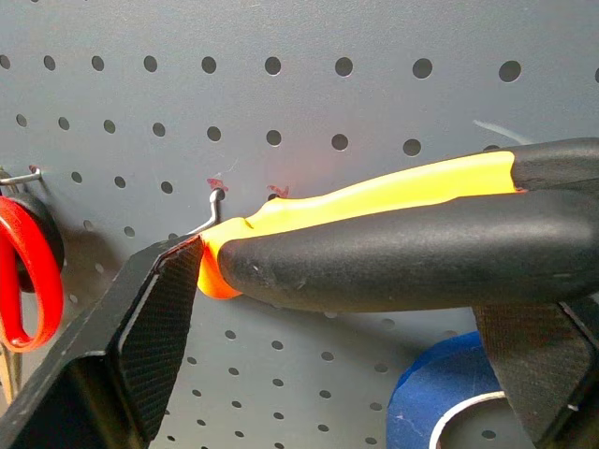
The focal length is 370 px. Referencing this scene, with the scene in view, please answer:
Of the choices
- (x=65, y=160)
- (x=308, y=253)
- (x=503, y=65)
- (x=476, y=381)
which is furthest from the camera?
(x=65, y=160)

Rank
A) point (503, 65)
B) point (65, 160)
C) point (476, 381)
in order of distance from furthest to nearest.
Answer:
point (65, 160), point (476, 381), point (503, 65)

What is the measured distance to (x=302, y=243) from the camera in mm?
70

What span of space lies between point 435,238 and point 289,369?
121mm

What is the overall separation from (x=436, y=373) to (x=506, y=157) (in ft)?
0.266

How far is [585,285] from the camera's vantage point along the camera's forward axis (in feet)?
0.172

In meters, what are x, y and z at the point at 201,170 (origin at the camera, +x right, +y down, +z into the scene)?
(-0.033, -0.019, 0.130)

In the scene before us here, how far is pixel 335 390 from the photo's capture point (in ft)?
0.513

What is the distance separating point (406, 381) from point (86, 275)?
5.61 inches

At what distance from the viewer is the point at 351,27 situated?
10.1 cm

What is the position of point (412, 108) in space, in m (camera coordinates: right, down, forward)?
(0.034, -0.033, 0.105)

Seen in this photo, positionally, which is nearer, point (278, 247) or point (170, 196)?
point (278, 247)

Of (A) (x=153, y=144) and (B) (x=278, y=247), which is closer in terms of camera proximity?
(B) (x=278, y=247)

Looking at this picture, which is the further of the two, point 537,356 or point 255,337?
point 255,337

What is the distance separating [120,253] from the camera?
15.5 centimetres

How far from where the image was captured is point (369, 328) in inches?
5.41

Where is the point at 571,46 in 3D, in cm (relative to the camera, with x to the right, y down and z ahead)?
(6.9, -4.5, 9.1)

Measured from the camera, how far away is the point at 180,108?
0.405ft

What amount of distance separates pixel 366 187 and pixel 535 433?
0.208 feet

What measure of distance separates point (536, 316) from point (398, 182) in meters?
0.041

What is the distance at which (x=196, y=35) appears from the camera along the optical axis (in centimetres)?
11.2

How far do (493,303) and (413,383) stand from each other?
8.3 centimetres

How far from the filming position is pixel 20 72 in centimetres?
13.4
